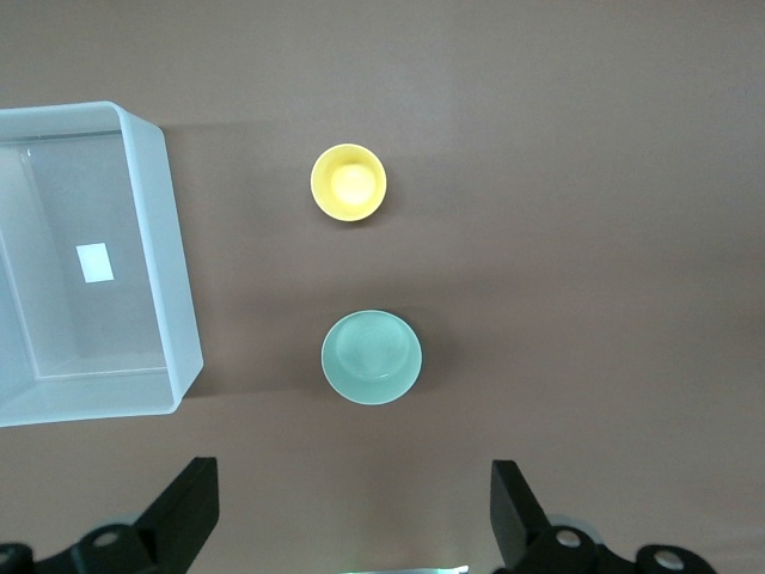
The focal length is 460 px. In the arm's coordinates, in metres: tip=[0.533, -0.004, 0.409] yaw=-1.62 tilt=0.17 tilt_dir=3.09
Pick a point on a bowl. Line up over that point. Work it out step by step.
Bowl: at (371, 349)
Where the gripper would land: (377, 257)
Error right in the image ≈ -0.011 m
Error up in the image ≈ -0.120 m
Image right, in the arm's axes = (cos(yaw), sin(yaw)) = (cos(-1.62), sin(-1.62)) = (-0.049, -0.999)
Image up, in the arm's axes = (-sin(yaw), cos(yaw)) = (0.999, -0.049)
Move = error right × image right + error up × image up = -0.011 × (-0.049, -0.999) + (-0.120) × (0.999, -0.049) = (-0.119, 0.017) m
New position = tip + move = (0.533, -0.004) + (-0.119, 0.017) = (0.414, 0.013) m
Distance to move = √((-0.119)² + 0.017²) = 0.120 m
Lined up before the move (within 0.02 m)? 0.120 ≥ 0.02, so no
